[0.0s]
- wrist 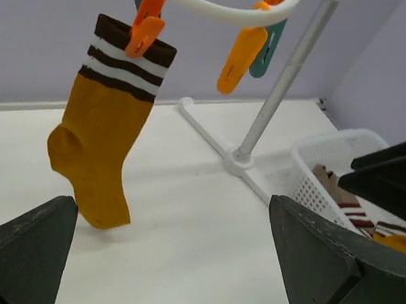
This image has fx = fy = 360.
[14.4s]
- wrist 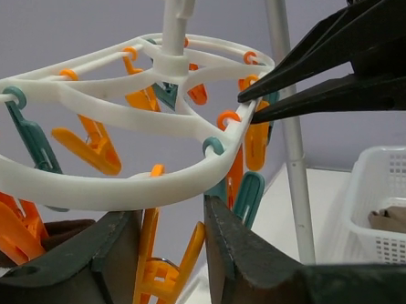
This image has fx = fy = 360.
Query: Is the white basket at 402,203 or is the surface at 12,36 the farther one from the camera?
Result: the white basket at 402,203
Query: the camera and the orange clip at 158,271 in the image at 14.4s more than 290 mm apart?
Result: nope
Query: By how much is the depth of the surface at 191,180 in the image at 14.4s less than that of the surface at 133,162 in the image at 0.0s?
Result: 502 mm
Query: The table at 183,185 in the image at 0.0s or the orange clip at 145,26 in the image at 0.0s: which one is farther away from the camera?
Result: the table
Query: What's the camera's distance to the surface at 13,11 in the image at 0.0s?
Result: approx. 531 mm
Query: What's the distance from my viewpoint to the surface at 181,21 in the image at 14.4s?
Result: approx. 220 mm
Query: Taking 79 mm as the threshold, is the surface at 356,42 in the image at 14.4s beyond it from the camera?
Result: yep
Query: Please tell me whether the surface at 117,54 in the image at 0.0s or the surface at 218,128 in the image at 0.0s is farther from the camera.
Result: the surface at 218,128 in the image at 0.0s
